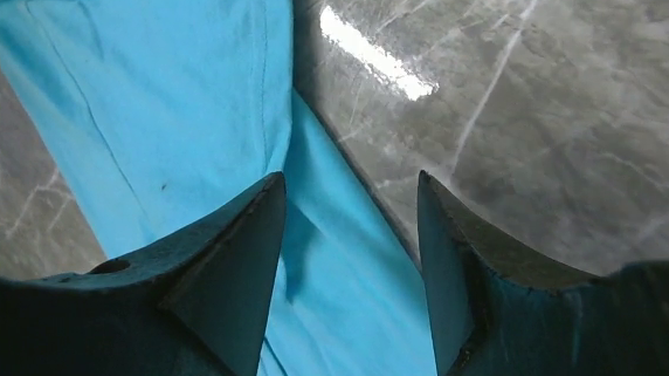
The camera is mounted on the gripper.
From the look of it, the turquoise cloth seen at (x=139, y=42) is 23.0 centimetres from the camera.
To be in line with the turquoise cloth, the fingertips should slide 10.9 centimetres left.
